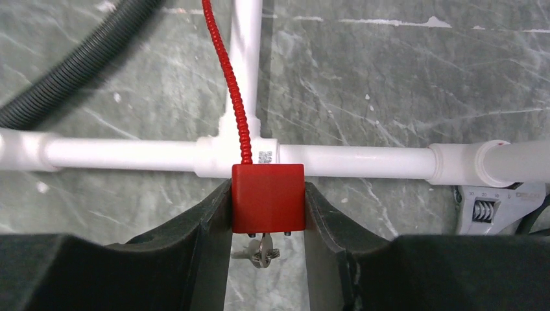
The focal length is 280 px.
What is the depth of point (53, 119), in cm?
25.8
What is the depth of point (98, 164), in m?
0.230
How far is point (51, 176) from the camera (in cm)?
25.6
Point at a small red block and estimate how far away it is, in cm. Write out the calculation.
Pixel: (268, 184)
Edge pixels: (268, 164), (268, 232)
Size in pixels = 232 - 164 = 68 px
Actual size ≈ 3.0 cm
Depth = focal length × actual size / size in pixels = 280 × 3.0 / 68 = 12.4 cm
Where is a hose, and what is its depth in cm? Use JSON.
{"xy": [41, 100], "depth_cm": 23.8}
